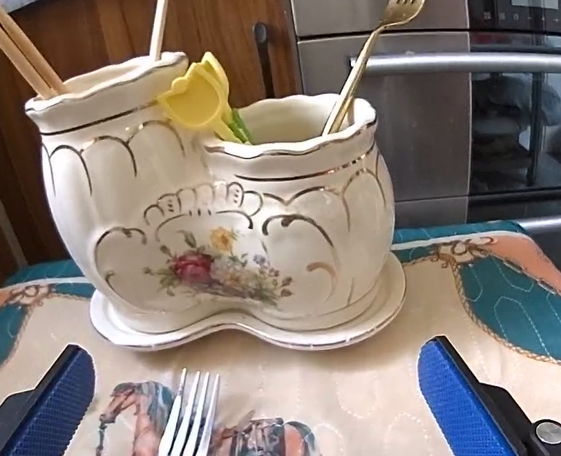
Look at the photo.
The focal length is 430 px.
> How far is the surface at (33, 174) located from the surface at (49, 396), in cm? Just the number.
54.4
> how far is the surface at (518, 198) from the surface at (287, 284) in real life
[cm] Just the number.
47.1
> What is the distance between the camera and the surface at (110, 246), in cm? Just the number.
17.8
> Estimate the camera's range to the surface at (49, 396). [cm] Just the number.
8.0
